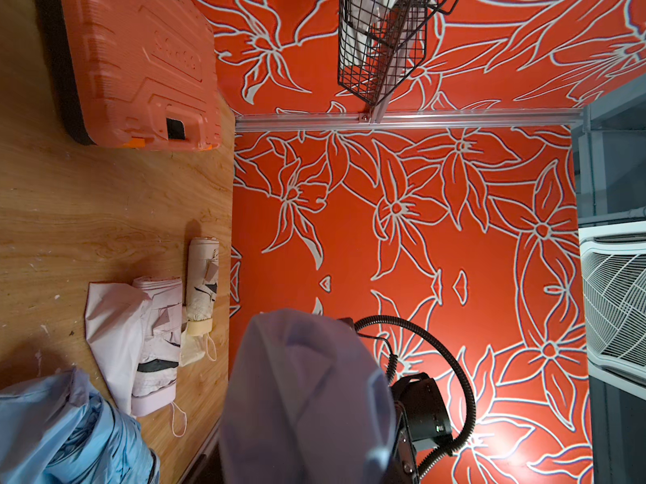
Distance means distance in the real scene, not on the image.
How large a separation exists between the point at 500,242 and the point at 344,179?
454mm

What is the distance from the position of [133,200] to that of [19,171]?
0.431 ft

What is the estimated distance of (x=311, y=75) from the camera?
614mm

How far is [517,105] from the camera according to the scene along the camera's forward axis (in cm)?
75.9

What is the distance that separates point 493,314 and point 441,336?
0.148 m

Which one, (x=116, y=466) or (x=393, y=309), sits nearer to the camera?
(x=116, y=466)

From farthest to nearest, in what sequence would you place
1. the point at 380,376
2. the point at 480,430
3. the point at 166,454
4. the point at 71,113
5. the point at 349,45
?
the point at 480,430 → the point at 349,45 → the point at 71,113 → the point at 380,376 → the point at 166,454

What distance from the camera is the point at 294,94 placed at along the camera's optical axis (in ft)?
2.256

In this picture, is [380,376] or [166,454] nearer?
[166,454]

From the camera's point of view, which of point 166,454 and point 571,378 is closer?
point 166,454

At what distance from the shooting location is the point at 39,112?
0.695 ft

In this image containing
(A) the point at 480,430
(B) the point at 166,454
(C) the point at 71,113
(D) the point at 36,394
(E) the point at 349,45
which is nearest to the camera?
(B) the point at 166,454

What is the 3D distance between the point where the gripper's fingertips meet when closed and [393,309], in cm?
72.2

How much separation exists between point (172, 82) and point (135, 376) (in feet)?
1.109

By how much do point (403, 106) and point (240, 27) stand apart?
18.18 inches

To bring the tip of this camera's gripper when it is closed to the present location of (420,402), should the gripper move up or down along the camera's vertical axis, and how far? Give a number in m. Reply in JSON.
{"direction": "down", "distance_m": 0.100}

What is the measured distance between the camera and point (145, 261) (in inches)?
14.05

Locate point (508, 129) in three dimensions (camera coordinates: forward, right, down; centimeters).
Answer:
(80.4, 52.1, -30.0)

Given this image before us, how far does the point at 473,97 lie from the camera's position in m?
0.712

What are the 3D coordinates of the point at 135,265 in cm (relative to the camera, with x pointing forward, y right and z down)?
(33.8, -24.6, 2.9)

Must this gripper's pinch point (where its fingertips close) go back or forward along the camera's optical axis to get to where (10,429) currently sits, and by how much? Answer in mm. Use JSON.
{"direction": "forward", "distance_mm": 87}

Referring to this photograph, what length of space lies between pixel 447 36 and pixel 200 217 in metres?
0.564

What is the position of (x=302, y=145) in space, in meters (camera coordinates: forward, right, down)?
(0.805, -0.065, -0.273)

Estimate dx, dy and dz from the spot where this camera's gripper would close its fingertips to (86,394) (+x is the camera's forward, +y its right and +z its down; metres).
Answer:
(0.101, -0.175, 0.062)

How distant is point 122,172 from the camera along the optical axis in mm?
310

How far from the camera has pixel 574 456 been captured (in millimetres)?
752

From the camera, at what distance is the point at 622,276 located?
1.798m
